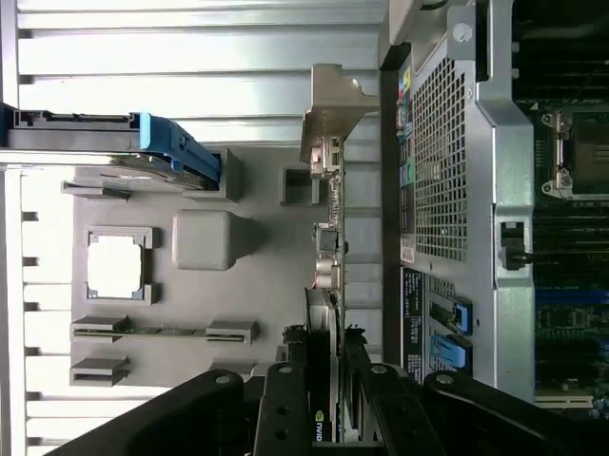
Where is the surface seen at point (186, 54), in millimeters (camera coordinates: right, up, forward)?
(-103, 156, 324)

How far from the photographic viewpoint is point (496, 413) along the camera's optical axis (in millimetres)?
85

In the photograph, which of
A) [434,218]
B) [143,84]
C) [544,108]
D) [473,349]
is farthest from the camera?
[143,84]

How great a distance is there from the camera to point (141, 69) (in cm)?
32.6

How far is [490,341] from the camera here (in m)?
0.156

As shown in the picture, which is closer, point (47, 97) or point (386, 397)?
point (386, 397)

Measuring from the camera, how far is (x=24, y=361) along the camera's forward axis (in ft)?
1.084

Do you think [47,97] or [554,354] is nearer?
[554,354]

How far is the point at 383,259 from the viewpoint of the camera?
307 mm

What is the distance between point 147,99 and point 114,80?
3.4cm

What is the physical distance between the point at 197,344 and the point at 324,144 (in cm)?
23.4

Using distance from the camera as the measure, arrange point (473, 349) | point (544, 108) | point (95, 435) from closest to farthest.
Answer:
point (95, 435) → point (473, 349) → point (544, 108)

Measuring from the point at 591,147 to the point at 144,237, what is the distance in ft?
1.211

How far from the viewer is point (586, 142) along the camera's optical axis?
0.975ft

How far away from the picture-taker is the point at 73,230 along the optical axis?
319 millimetres

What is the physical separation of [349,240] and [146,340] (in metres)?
0.193

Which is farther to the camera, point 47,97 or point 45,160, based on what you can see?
point 47,97

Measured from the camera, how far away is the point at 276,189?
31.8 centimetres

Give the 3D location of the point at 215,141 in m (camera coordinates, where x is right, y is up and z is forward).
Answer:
(-0.076, 0.080, 0.324)

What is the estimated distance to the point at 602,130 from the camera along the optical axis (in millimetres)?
297

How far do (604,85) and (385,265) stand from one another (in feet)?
0.744

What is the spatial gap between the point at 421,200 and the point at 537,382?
18.7 centimetres

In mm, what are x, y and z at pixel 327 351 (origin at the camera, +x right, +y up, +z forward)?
(9, -45, 140)
